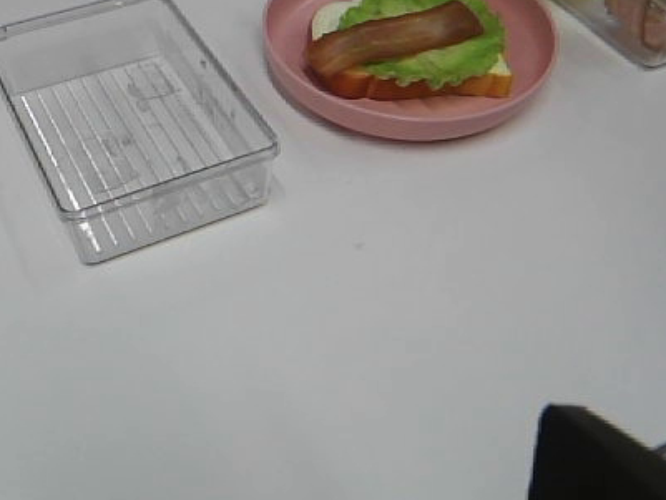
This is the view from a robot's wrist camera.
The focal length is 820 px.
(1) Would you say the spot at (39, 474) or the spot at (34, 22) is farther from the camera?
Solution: The spot at (34, 22).
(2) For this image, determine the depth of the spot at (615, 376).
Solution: About 439 mm.
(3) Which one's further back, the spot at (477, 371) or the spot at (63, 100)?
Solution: The spot at (63, 100).
